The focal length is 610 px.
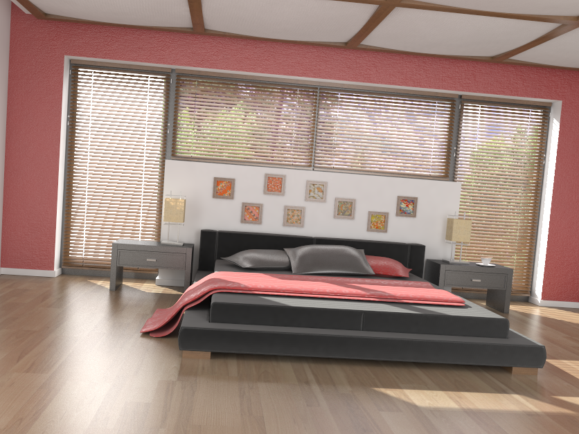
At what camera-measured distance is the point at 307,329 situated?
3645 millimetres

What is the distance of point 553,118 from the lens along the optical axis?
6.44m

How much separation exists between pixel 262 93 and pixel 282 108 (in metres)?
0.25

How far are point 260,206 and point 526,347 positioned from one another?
2.93 meters

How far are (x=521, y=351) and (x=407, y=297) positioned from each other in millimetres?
783

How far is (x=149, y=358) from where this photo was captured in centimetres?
342

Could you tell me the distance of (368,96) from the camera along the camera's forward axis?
6263mm

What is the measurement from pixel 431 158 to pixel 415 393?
3.67 m

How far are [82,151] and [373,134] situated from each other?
291 cm

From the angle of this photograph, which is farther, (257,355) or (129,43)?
(129,43)

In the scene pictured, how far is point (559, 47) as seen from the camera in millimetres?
5199

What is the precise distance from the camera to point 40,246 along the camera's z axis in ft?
19.1

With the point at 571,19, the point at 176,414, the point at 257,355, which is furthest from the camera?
the point at 571,19

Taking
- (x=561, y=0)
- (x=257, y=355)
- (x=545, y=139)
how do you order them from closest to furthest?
(x=257, y=355) < (x=561, y=0) < (x=545, y=139)

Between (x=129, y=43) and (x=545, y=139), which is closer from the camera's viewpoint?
(x=129, y=43)

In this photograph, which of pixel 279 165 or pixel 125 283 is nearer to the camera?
pixel 125 283

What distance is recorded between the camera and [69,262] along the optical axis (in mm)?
6053

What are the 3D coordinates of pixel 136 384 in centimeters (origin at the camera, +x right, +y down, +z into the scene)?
(-75, 82, 298)

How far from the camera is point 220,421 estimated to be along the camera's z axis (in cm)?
260

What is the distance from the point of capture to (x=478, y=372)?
3.70m

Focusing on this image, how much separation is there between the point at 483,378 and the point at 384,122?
3.34 m

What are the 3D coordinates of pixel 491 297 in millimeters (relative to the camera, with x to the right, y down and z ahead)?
(1981, 797, 6061)

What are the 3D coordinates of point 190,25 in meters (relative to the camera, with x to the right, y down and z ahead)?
(-0.88, -1.70, 5.46)
